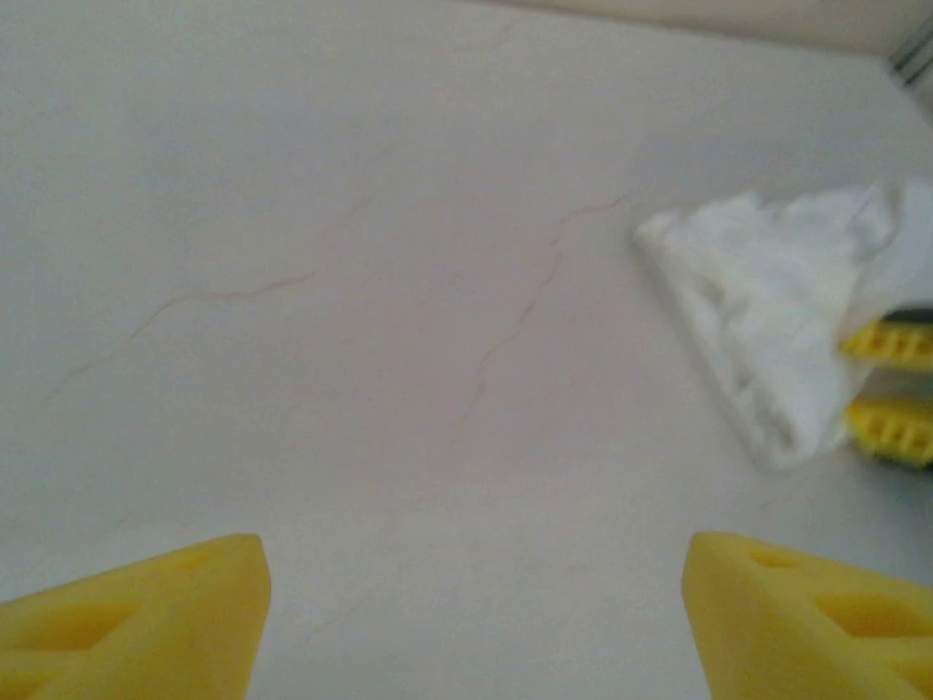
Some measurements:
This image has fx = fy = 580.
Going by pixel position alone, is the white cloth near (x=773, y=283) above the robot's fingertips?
Yes.
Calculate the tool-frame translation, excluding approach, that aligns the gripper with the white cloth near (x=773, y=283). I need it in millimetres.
To center the white cloth near (x=773, y=283) on the tool axis, the gripper moves 178 millimetres right and 39 millimetres down.
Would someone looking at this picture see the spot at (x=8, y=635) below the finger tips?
Yes.
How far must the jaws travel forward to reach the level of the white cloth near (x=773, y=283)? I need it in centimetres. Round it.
To be level with the white cloth near (x=773, y=283), the gripper must still advance 25 centimetres.
